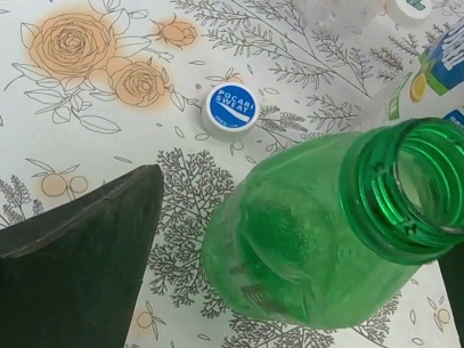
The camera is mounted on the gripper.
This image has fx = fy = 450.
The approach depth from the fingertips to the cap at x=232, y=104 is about 78 millimetres.
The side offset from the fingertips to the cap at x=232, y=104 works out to 34 millimetres left.
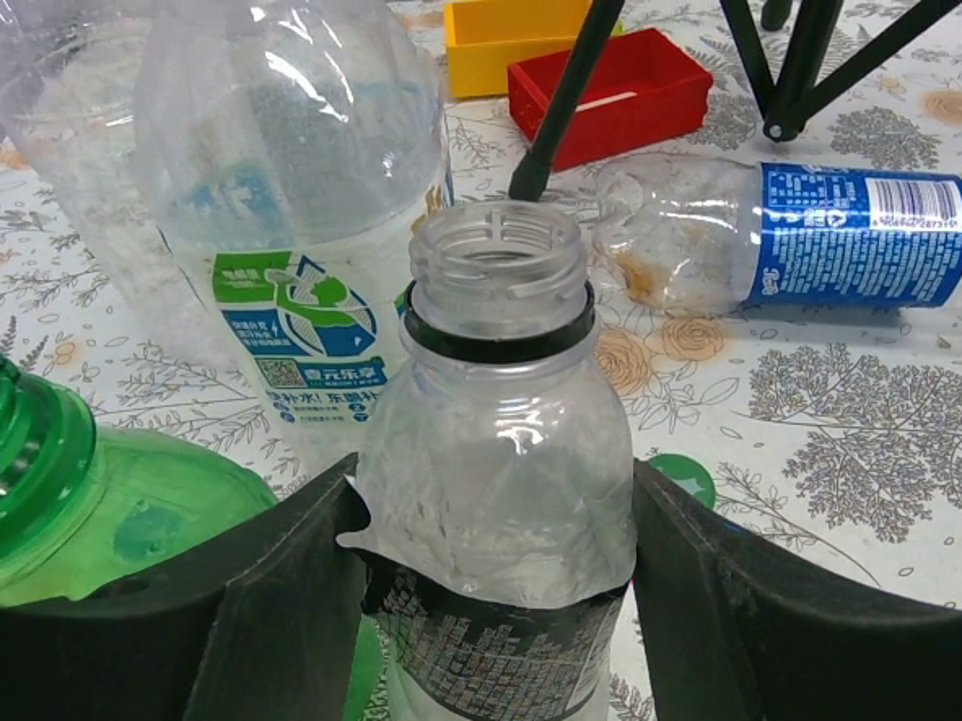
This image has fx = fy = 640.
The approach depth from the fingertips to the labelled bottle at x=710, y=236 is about 138 millimetres.
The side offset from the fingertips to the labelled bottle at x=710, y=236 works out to 84 millimetres right.
